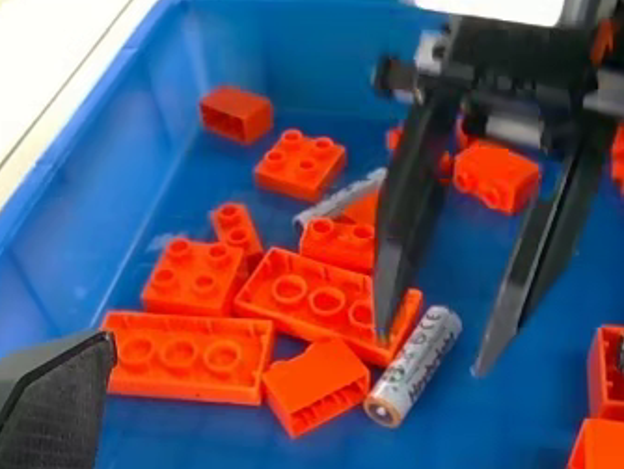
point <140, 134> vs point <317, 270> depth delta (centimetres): 4.3
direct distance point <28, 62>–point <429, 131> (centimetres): 29.8
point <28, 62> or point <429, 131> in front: point <429, 131>
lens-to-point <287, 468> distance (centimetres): 21.6
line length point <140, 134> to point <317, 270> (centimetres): 9.9
